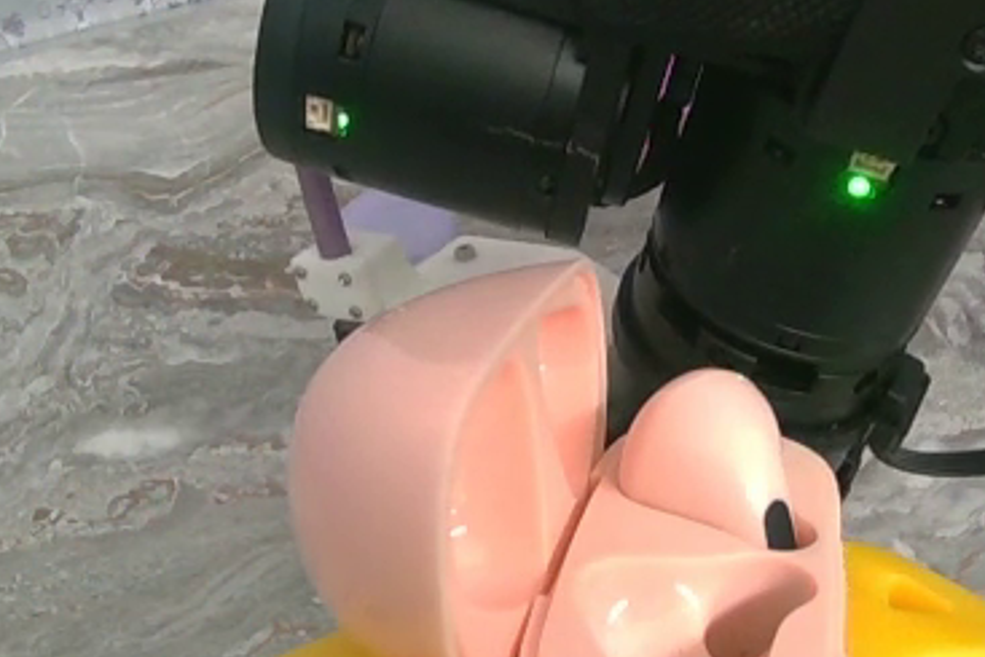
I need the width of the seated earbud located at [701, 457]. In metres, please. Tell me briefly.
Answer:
Something like 0.012 meters.
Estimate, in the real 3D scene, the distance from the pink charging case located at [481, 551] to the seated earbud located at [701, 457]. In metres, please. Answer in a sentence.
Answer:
That's roughly 0.019 meters.
